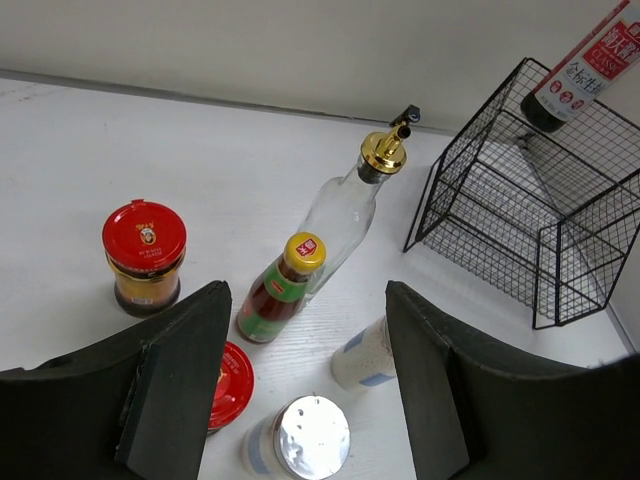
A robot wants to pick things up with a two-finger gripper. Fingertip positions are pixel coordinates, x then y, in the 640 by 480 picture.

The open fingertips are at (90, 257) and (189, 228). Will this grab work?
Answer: Yes

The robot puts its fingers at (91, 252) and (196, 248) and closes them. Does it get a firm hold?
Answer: Yes

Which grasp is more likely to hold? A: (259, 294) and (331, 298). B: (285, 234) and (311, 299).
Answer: B

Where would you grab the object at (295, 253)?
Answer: [[265, 254], [319, 290]]

